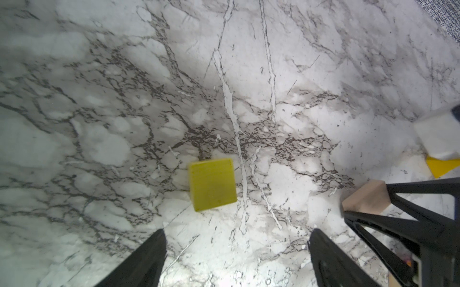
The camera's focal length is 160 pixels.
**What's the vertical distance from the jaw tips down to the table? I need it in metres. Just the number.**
0.047

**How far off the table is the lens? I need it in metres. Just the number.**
0.138

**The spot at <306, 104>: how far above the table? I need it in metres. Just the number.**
0.000

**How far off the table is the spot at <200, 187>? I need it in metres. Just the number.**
0.030

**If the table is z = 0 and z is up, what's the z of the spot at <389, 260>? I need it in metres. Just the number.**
0.045

